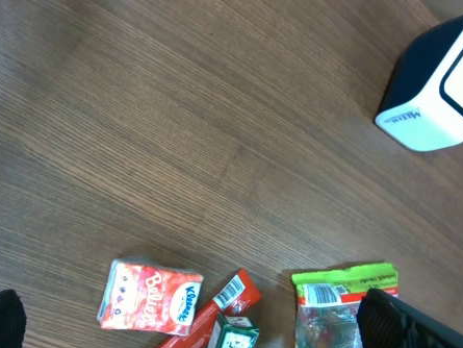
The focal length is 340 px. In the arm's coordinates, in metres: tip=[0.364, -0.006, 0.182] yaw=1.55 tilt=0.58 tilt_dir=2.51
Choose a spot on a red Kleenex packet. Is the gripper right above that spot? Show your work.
Red Kleenex packet: pixel (152, 292)
Where the gripper would land: (106, 230)
Offset right in the picture ~ 0.031 m
Offset up in the picture ~ -0.045 m
Picture right, in the arm's axes = (cos(yaw), sin(yaw)) = (cos(1.55), sin(1.55)) = (0.021, 1.000)
Picture up, in the arm's axes = (-sin(yaw), cos(yaw)) = (-1.000, 0.021)
Move = offset right * picture right + offset up * picture up = 0.031 * (0.021, 1.000) + (-0.045) * (-1.000, 0.021) = (0.046, 0.030) m
Target = tip + move = (0.364, -0.006) + (0.046, 0.030) = (0.410, 0.024) m
Distance to move = sqrt(0.046**2 + 0.030**2) = 0.055 m
Lined up (within 0.02 m)? 0.055 >= 0.02, so no
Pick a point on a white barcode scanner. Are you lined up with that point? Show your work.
White barcode scanner: pixel (459, 66)
Where the gripper would land: (106, 230)
Offset right in the picture ~ 0.321 m
Offset up in the picture ~ 0.157 m
Picture right, in the arm's axes = (cos(yaw), sin(yaw)) = (cos(1.55), sin(1.55)) = (0.021, 1.000)
Picture up, in the arm's axes = (-sin(yaw), cos(yaw)) = (-1.000, 0.021)
Move = offset right * picture right + offset up * picture up = 0.321 * (0.021, 1.000) + 0.157 * (-1.000, 0.021) = (-0.150, 0.324) m
Target = tip + move = (0.364, -0.006) + (-0.150, 0.324) = (0.214, 0.318) m
Distance to move = sqrt((-0.150)**2 + 0.324**2) = 0.357 m
Lined up (within 0.02 m)? 0.357 >= 0.02, so no
